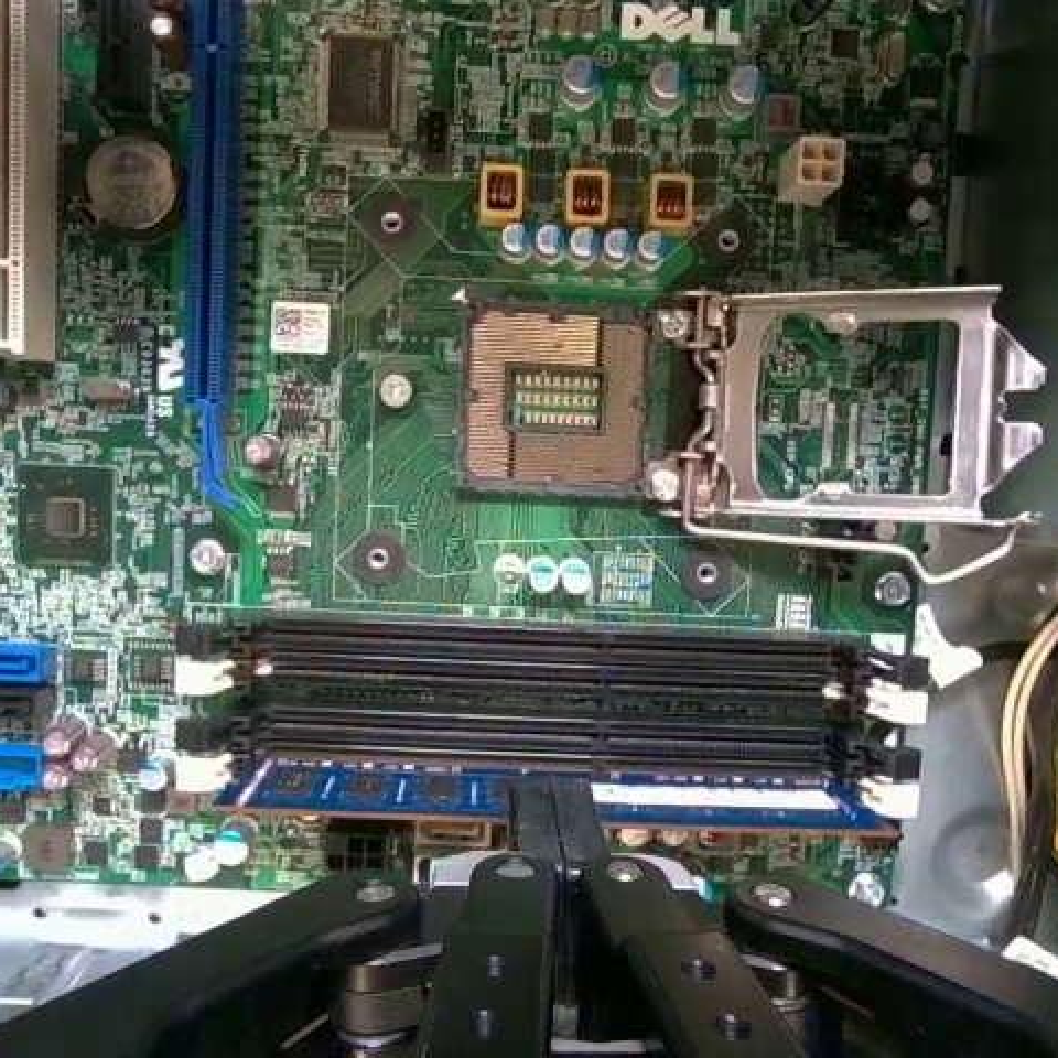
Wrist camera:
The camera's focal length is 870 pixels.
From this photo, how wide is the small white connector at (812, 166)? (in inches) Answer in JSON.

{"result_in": 0.5}

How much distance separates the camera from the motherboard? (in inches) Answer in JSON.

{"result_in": 7.7}

